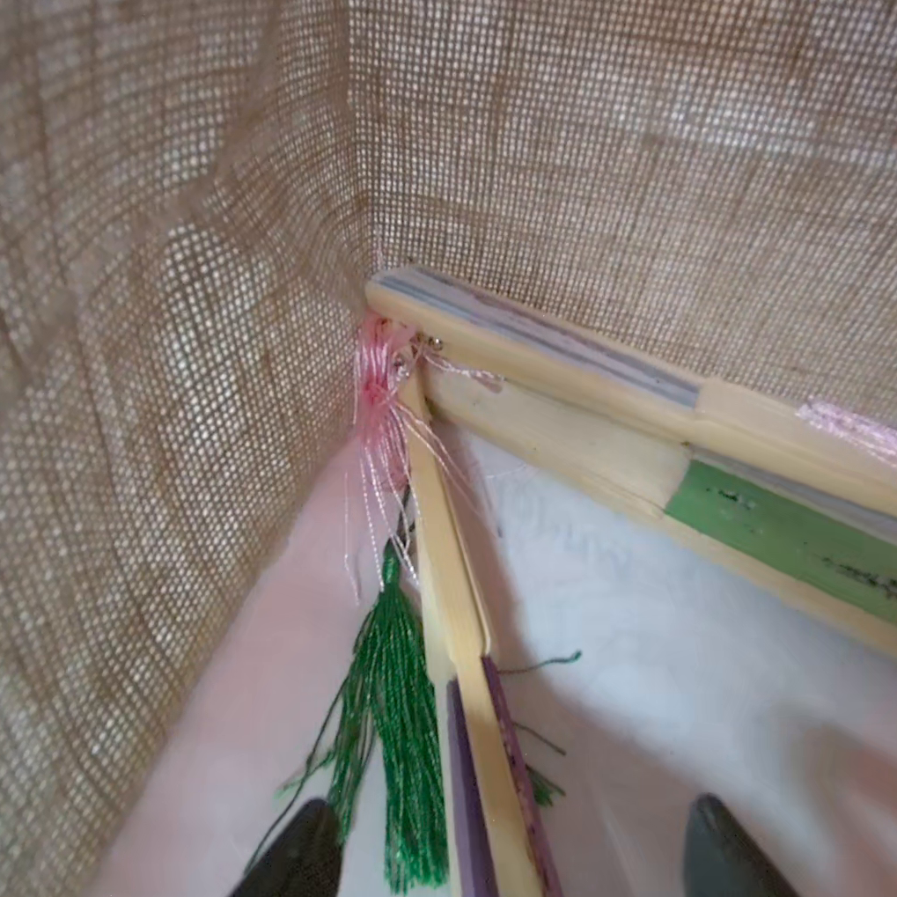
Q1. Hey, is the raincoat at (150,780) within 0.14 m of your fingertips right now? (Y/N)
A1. not found

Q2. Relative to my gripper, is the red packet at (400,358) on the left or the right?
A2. not in view

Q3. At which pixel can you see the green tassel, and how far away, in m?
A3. (404,736), 0.158 m

